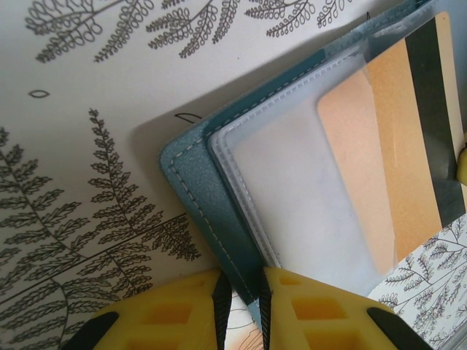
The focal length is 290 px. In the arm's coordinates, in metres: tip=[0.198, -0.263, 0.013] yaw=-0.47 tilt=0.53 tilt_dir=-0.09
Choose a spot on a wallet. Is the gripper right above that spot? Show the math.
Wallet: at (319, 178)
Where the gripper would land: (241, 279)
Offset right in the image ~ 0.022 m
Offset up in the image ~ 0.034 m
Image right, in the arm's axes = (cos(yaw), sin(yaw)) = (cos(-0.47), sin(-0.47)) = (0.892, -0.453)
Image up, in the arm's axes = (-sin(yaw), cos(yaw)) = (0.453, 0.892)
Move = offset right * image right + offset up * image up = 0.022 * (0.892, -0.453) + 0.034 * (0.453, 0.892) = (0.035, 0.020) m
Goal = tip + move = (0.198, -0.263) + (0.035, 0.020) = (0.233, -0.243) m
Distance to move = sqrt(0.035**2 + 0.020**2) = 0.040 m
Lined up (within 0.02 m)? 0.040 >= 0.02, so no
